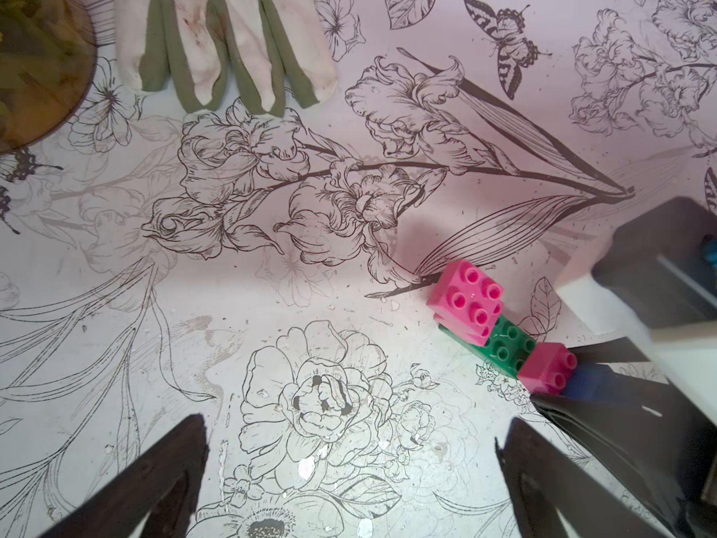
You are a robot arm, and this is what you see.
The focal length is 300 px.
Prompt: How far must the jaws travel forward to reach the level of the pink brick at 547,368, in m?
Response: 0.08 m

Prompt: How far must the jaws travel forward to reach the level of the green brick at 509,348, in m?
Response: 0.10 m

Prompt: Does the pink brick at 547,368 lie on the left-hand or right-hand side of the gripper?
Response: Right

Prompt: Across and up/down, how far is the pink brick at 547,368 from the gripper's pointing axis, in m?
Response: 0.12 m to the right, then 0.05 m down

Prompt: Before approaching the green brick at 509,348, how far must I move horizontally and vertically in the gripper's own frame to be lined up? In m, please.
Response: 0.11 m to the right, then 0.06 m down

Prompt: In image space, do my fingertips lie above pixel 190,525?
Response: Yes

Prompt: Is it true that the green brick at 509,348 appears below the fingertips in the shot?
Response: No

